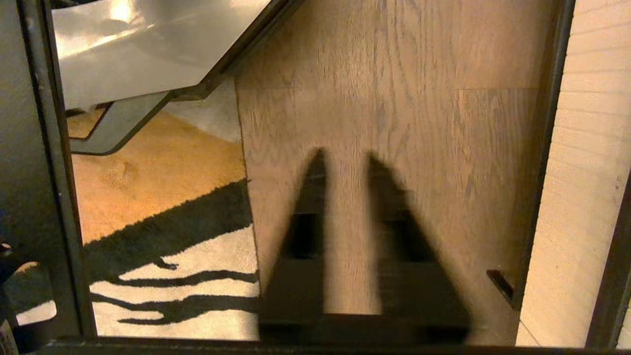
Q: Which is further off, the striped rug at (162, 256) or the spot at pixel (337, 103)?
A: striped rug at (162, 256)
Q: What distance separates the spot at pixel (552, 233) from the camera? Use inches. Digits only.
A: 16
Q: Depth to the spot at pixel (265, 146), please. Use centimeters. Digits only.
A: 54
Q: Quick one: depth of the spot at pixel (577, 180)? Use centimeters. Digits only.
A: 36
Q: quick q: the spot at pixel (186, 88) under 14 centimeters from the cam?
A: No.
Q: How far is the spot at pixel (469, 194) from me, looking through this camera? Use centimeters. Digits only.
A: 55
